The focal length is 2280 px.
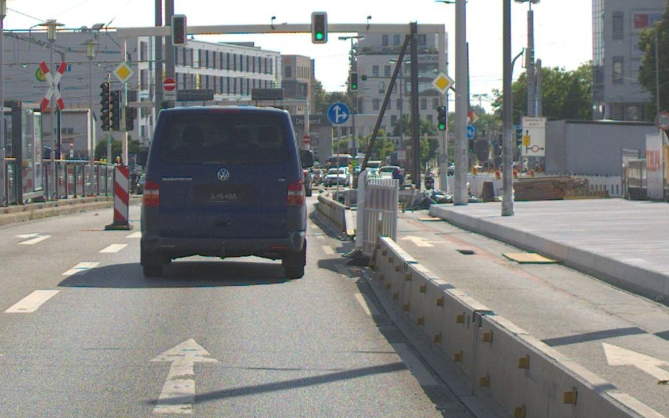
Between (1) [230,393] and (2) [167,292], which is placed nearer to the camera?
(1) [230,393]

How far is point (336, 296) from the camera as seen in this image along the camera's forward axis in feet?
74.5

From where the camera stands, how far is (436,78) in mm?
76106

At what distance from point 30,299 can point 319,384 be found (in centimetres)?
782

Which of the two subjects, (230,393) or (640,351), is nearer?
(230,393)

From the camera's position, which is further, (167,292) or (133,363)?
(167,292)

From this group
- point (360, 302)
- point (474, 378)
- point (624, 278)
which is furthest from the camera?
point (624, 278)

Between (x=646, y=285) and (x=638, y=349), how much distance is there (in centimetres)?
925

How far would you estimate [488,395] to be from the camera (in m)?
13.5

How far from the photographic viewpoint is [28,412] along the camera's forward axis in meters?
12.8

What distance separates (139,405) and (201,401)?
419mm

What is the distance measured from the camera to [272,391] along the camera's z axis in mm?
14116

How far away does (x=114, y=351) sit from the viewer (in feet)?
54.0

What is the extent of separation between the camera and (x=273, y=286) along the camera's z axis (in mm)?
24290

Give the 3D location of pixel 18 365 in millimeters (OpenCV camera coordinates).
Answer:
(-2137, 1057, 15371)

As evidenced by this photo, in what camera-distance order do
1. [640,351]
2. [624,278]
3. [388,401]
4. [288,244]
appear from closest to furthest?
[388,401]
[640,351]
[288,244]
[624,278]

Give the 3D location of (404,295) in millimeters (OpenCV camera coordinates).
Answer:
(680, 829, 22149)

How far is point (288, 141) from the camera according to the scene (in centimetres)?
2475

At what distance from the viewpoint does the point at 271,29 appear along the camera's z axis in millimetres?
76112

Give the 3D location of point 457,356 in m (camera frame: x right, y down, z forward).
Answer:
(0.85, 1.02, 15.95)

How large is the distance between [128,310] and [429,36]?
56313 mm

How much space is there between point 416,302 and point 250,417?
298 inches

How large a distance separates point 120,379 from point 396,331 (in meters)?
4.40
